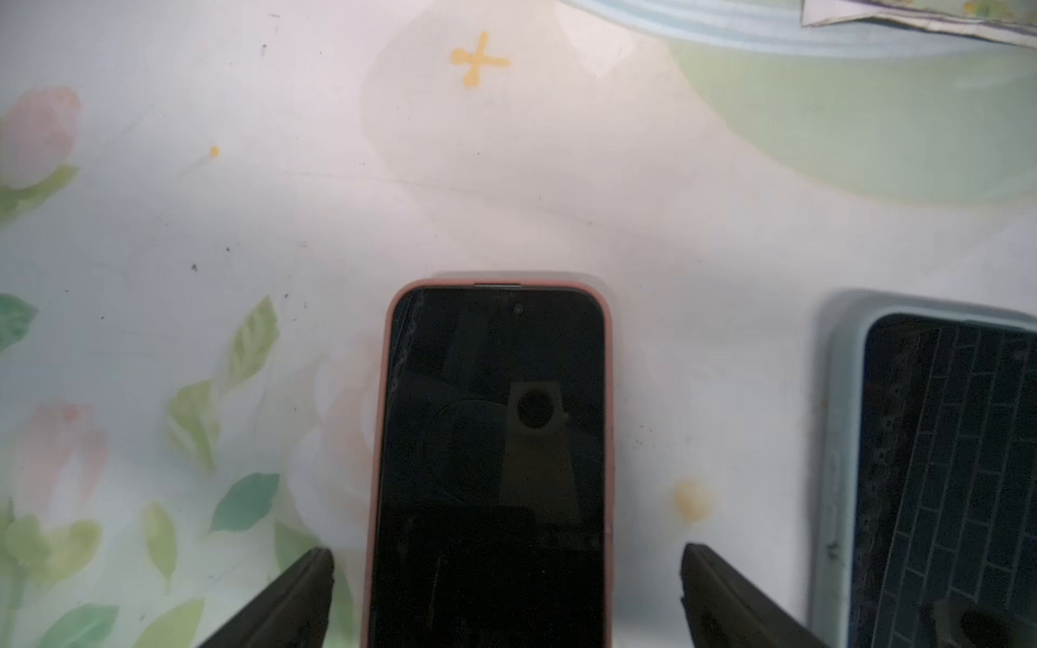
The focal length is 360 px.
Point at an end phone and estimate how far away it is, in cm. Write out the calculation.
Pixel: (493, 449)
Edge pixels: (376, 461), (613, 465)
Size in the image = sqrt((613 - 376)^2 + (465 - 461)^2) = 237 px
True size ≈ 7.6 cm
Distance from the camera = focal length * true size / size in the image = 360 * 7.6 / 237 = 11.5 cm
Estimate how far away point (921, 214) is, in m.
0.123
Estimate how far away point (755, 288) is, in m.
0.123
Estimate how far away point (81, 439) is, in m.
0.132
